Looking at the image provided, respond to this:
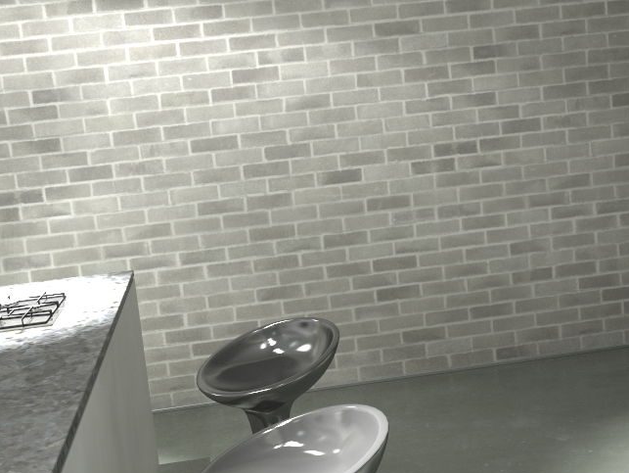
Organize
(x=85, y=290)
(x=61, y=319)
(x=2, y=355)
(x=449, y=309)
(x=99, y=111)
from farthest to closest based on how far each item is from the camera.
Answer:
(x=449, y=309)
(x=99, y=111)
(x=85, y=290)
(x=61, y=319)
(x=2, y=355)

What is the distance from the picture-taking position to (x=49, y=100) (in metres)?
4.60

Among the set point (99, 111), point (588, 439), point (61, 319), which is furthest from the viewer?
point (99, 111)

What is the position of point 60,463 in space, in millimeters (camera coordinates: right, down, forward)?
(-486, 434, 1649)

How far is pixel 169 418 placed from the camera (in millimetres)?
4769

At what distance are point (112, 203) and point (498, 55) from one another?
230 cm

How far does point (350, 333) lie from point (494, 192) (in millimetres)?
1158

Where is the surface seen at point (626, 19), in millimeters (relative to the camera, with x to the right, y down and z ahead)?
(1781, -1241, 4994)

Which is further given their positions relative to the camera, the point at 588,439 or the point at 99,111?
the point at 99,111

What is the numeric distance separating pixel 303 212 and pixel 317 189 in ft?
0.48

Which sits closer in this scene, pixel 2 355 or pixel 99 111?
pixel 2 355

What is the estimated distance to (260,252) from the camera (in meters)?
4.86

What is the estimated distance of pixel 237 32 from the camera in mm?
4698

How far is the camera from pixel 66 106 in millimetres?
4617

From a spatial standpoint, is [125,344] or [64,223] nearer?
[125,344]

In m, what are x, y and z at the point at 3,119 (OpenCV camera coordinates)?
(-1.66, -0.62, 4.58)

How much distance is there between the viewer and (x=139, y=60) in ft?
15.2

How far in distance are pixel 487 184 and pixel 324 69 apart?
1149 millimetres

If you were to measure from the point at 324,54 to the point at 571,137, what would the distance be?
1.52 meters

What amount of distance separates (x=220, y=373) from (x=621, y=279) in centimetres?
329

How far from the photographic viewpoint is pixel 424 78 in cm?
487

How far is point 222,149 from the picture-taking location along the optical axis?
4765 mm

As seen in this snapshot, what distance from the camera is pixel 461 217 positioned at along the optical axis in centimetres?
500
